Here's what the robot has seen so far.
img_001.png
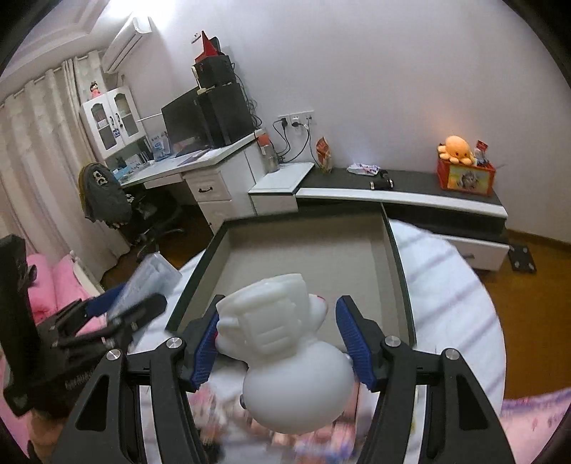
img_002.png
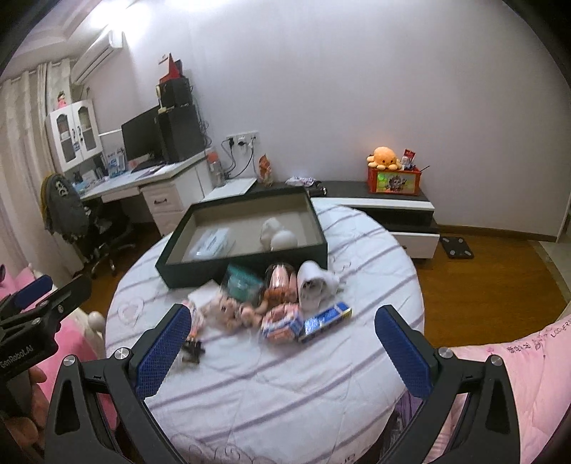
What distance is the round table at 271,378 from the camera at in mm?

206

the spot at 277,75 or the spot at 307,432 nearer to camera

spot at 307,432

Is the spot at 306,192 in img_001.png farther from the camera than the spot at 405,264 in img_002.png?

Yes.

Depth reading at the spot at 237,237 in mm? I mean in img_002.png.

442

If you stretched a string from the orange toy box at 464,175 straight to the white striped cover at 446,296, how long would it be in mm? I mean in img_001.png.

965

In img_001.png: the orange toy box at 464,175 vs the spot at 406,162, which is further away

spot at 406,162

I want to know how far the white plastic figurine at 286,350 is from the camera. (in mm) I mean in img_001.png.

87

